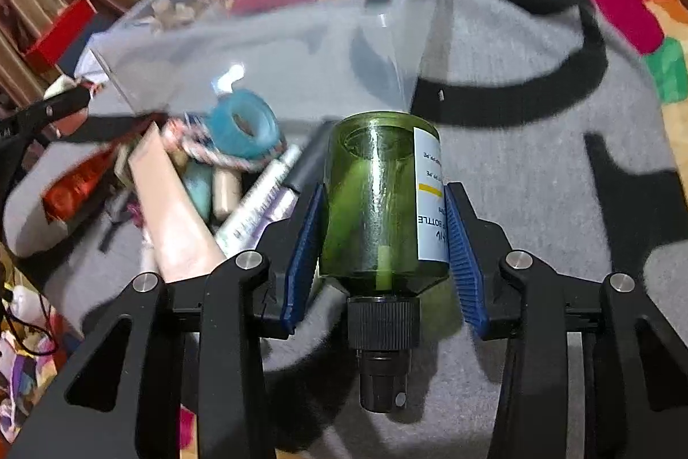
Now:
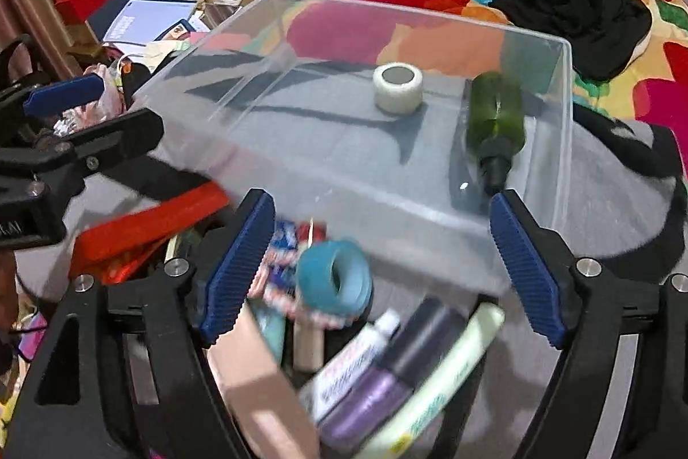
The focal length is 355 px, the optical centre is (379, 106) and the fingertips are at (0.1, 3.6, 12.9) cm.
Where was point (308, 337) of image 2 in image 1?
[224, 182]
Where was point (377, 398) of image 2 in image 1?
[278, 213]
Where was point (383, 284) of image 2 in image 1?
[296, 139]
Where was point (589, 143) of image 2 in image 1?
out of view
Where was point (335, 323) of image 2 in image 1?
[248, 166]
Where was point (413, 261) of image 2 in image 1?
[321, 116]
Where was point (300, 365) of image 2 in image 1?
[218, 210]
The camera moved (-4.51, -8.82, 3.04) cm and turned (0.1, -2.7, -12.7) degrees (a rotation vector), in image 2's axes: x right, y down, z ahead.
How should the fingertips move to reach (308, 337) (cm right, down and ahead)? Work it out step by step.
In image 1: (224, 182)
Lens distortion: too large to triangulate
Depth by eye ≈ 14.1 cm
Right of the camera ≈ -3.4 cm
Down from the camera ≈ 11.1 cm
Offset = (right, down, depth) - fingertips = (-3.4, 11.1, 14.1) - (0.1, 3.6, 12.9) = (-3.5, 7.5, 1.2) cm
Would closing now pinch that exact spot? no
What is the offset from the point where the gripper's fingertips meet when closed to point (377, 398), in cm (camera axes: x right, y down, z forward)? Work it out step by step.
In image 1: (278, 213)
Lens distortion: too large to triangulate
Depth by eye ≈ 11.4 cm
Right of the camera ≈ -0.1 cm
Down from the camera ≈ 12.6 cm
Offset = (right, down, depth) - fingertips = (-0.1, 12.6, 11.4) - (0.1, 3.6, 12.9) = (-0.2, 9.0, -1.5) cm
Would closing now pinch that exact spot? no
